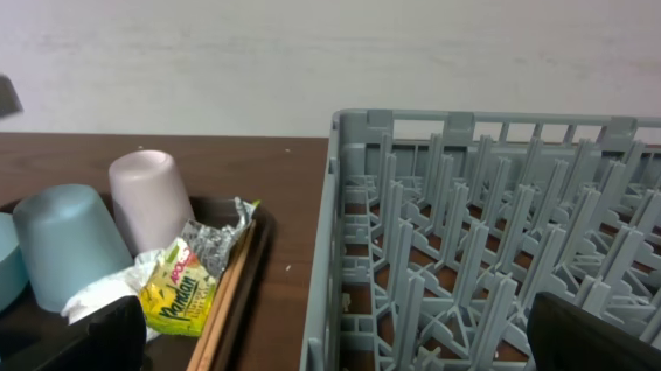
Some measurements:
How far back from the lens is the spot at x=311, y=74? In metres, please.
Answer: I'd say 0.567 m.
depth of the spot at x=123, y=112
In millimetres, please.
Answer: Approximately 606 mm.
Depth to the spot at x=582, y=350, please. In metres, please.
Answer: I'd say 0.072 m.
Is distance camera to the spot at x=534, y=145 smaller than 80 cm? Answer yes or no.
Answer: yes
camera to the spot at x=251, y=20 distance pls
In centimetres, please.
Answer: That's 53.4 cm.
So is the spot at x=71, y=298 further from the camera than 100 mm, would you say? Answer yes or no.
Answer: yes
